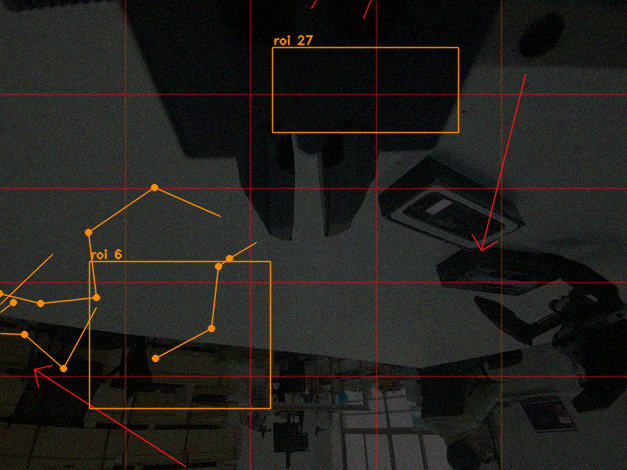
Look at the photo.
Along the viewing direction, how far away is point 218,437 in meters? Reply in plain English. About 2.51 m from the camera.
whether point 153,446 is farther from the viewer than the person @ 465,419 Yes.
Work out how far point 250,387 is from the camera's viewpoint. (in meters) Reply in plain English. About 2.40 m.
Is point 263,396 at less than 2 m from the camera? No.
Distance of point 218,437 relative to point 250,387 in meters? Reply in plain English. It comes to 0.60 m.
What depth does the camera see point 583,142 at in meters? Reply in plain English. Maybe 0.19 m.
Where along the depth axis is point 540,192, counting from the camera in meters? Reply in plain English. Looks like 0.23 m.
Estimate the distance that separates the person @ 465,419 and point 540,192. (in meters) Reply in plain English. approx 2.31 m
